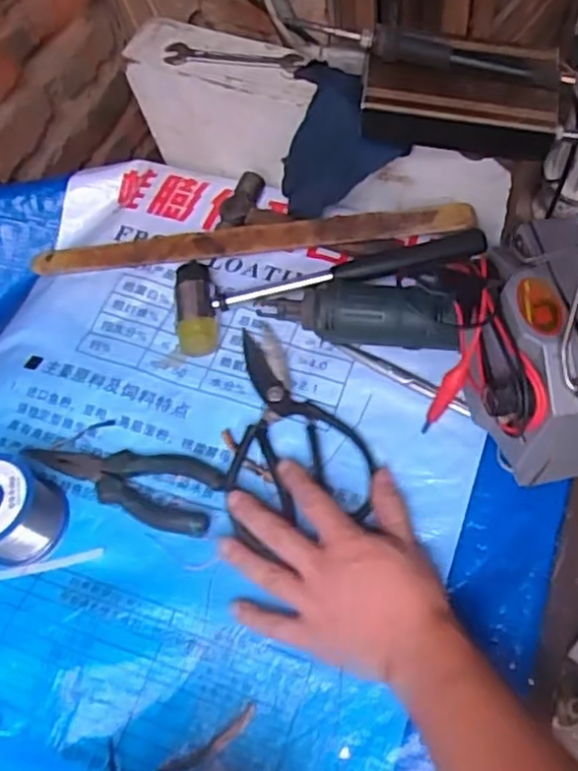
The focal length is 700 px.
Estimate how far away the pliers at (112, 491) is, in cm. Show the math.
Edge pixels: (23, 453), (224, 490)
Actual size across the view ≈ 15.5 cm
Size in the image = √((224 - 23)² + (490 - 453)²) = 204 px
Depth = focal length × actual size / size in the image = 700 × 15.5 / 204 = 53.2 cm
